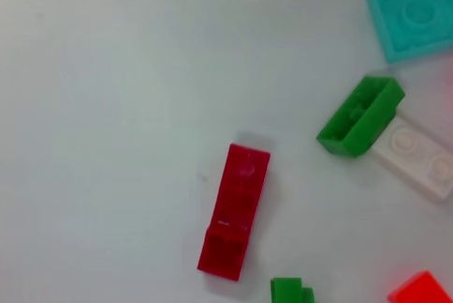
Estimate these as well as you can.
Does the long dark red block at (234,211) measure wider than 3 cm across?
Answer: no
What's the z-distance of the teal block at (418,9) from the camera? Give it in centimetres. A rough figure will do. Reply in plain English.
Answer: The distance between the lens and the teal block at (418,9) is 22 cm.
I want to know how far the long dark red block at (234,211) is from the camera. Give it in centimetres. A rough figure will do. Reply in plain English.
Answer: In this image, the depth of the long dark red block at (234,211) is roughly 21 cm.
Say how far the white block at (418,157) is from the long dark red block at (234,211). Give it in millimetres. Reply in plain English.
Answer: As the crow flies, the white block at (418,157) to the long dark red block at (234,211) is 70 mm.
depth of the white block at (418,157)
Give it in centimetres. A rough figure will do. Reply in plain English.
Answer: The range from the camera to the white block at (418,157) is 21 cm.
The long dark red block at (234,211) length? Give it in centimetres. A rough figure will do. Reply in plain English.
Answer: A ruler laid along the long dark red block at (234,211) would read about 5 cm.
